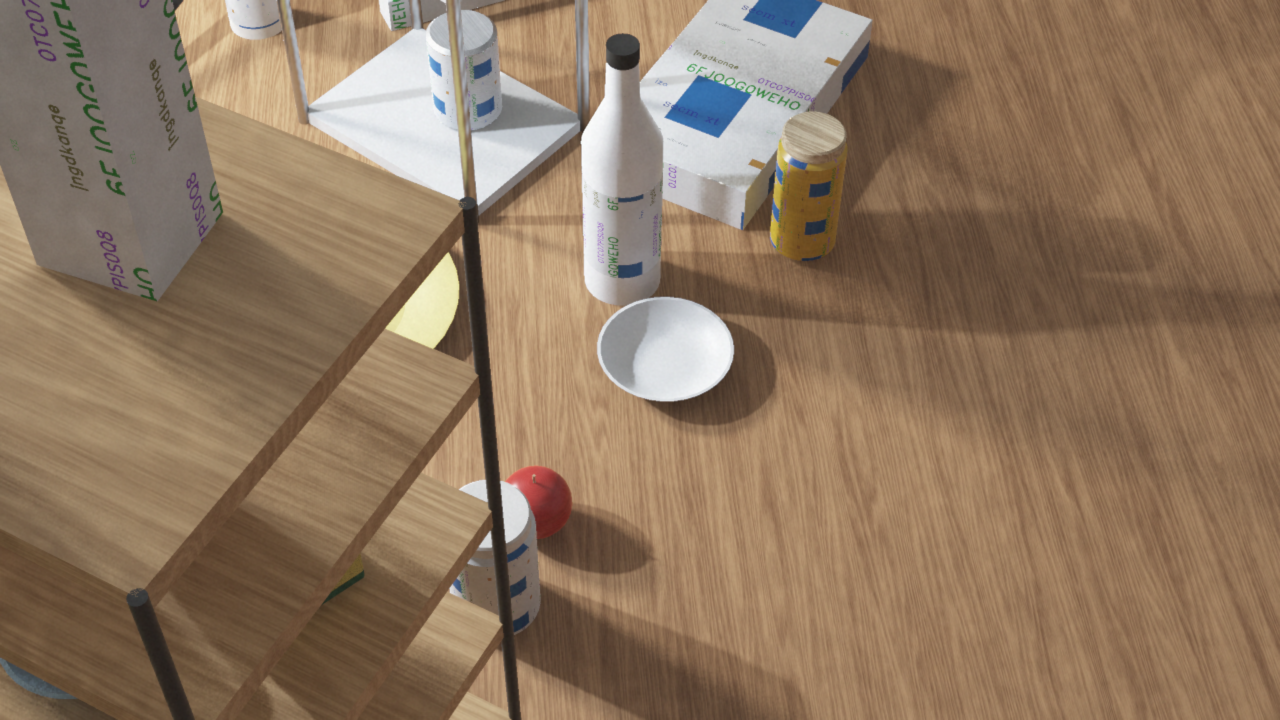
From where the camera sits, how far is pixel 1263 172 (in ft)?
6.219

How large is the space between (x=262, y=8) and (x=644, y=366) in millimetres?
649

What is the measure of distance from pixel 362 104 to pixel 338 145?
5.6 cm

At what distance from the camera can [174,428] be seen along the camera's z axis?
0.807 meters

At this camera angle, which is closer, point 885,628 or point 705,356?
point 885,628

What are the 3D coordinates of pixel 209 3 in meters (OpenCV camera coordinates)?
(-0.499, -0.413, 2.062)

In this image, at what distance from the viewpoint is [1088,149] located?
191.6 centimetres

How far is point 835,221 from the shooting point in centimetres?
177.8

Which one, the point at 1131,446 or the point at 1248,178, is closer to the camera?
the point at 1131,446

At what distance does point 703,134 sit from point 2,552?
1.060 meters

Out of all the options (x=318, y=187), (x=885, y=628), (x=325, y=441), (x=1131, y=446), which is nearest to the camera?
(x=318, y=187)

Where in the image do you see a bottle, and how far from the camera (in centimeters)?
(622, 185), 163.9 centimeters

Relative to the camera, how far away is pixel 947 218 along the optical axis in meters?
1.848

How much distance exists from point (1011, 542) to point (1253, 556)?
0.214 metres

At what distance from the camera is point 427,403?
98.7 cm

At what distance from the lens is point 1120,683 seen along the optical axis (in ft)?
4.910

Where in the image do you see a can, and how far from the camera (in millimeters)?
(477, 69), 1840 millimeters

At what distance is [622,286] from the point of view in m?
1.744

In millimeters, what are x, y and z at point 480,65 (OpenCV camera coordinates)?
(-165, -304, 1839)
